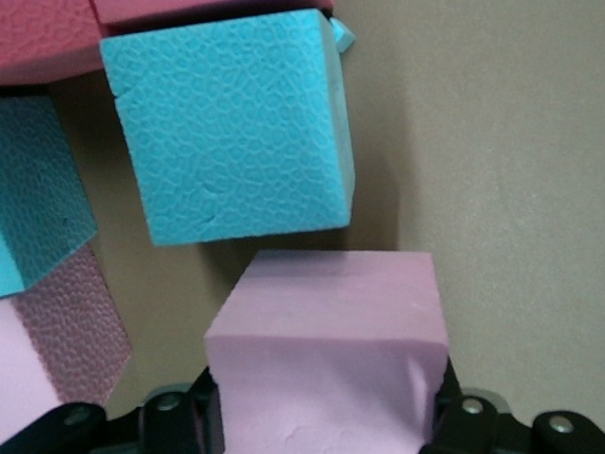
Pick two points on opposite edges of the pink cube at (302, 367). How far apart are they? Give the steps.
Physical size ≈ 6.0 cm
Endpoints: (211, 367), (444, 367)
Apparent size = 444 - 211 = 233 px
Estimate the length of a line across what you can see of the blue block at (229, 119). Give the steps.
Physical size ≈ 5.8 cm
Endpoints: (216, 22), (245, 236)
Apparent size = √((245 - 216)² + (236 - 22)²) = 216 px
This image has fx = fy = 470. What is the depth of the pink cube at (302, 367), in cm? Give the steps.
Distance from the camera = focal length · physical size / apparent size = 470 · 6.0 / 233 = 12.1 cm
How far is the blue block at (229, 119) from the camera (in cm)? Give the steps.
Distance from the camera = focal length · physical size / apparent size = 470 · 5.8 / 216 = 12.6 cm
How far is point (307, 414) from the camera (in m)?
0.124
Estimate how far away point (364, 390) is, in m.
0.122
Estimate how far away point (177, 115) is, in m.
0.126
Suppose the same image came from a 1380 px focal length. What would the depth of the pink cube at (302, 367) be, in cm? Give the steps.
Distance from the camera = focal length · physical size / apparent size = 1380 · 6.0 / 233 = 35.5 cm
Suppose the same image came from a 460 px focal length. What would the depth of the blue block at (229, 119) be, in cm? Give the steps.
Distance from the camera = focal length · physical size / apparent size = 460 · 5.8 / 216 = 12.4 cm
